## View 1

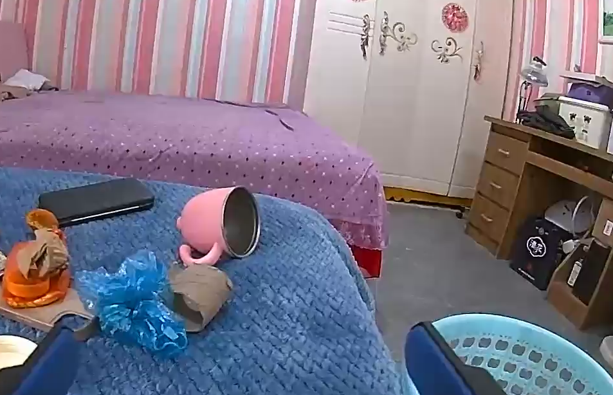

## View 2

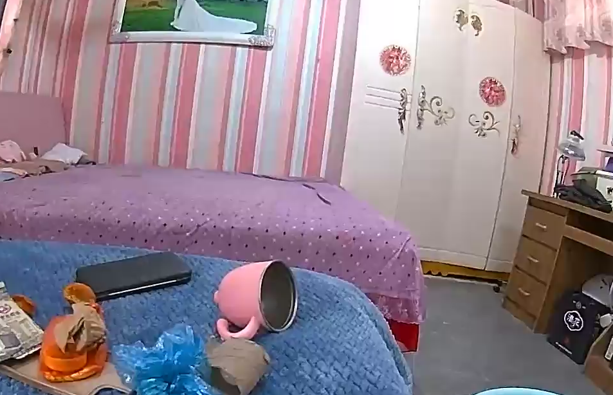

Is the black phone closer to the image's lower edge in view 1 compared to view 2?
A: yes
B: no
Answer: B
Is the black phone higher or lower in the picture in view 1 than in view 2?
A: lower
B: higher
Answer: B
